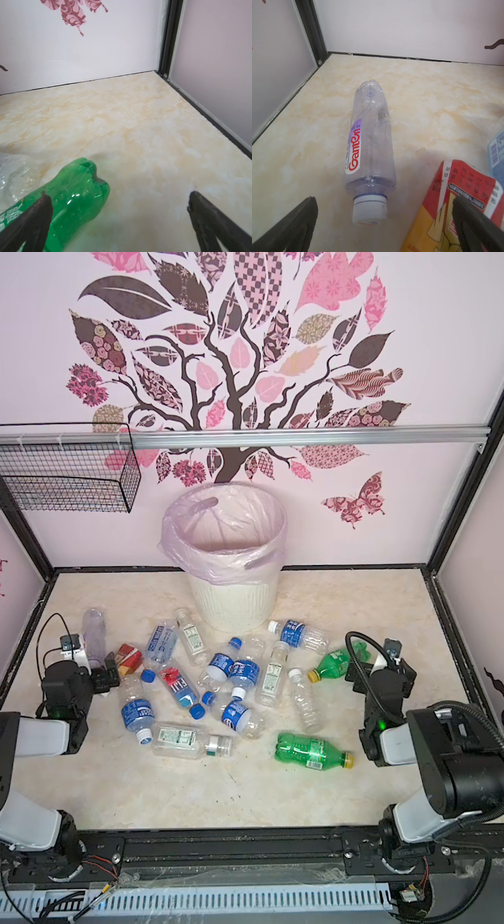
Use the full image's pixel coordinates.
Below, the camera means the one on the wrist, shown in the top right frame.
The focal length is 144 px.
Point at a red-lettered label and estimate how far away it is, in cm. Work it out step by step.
Position in the image: (354, 148)
Endpoints: (352, 173), (356, 121)
Size in pixels = √((356 - 352)² + (173 - 121)²) = 52 px
Real size ≈ 6.0 cm
Distance from the camera = focal length × real size / size in pixels = 144 × 6.0 / 52 = 16.6 cm
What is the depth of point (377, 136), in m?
0.168
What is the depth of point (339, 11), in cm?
37.4
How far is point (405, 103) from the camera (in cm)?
27.3
